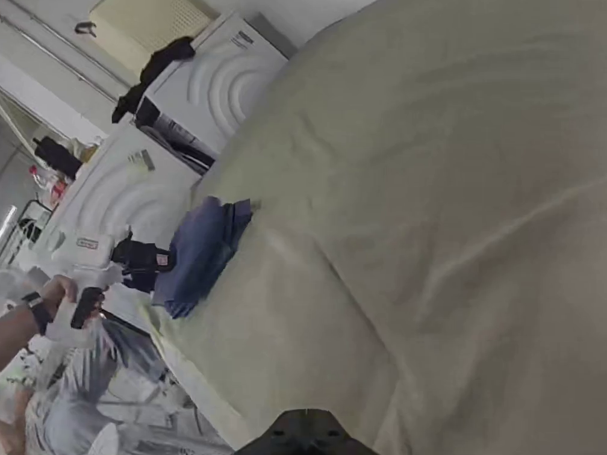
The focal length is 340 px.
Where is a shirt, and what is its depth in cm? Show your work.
Location: (209, 239)
Edge pixels: (165, 311), (227, 203)
Apparent size = √((227 - 165)² + (311 - 203)²) = 125 px
True size ≈ 17.9 cm
Depth = focal length × true size / apparent size = 340 × 17.9 / 125 = 48.7 cm
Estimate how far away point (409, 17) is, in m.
0.522
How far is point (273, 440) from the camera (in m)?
0.085
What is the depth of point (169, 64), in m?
1.020
